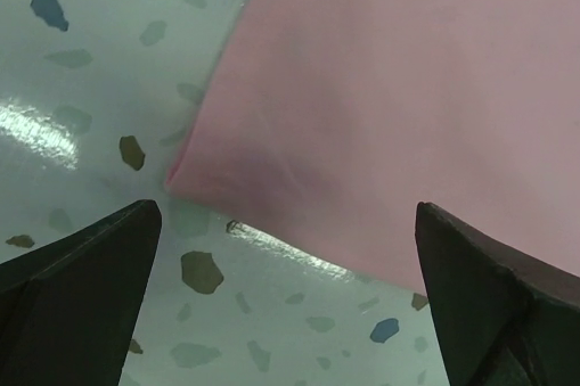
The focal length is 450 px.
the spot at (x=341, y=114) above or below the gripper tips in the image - above
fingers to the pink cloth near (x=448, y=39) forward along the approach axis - 3in
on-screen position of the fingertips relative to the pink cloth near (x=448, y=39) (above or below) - below
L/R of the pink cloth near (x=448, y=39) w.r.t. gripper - right
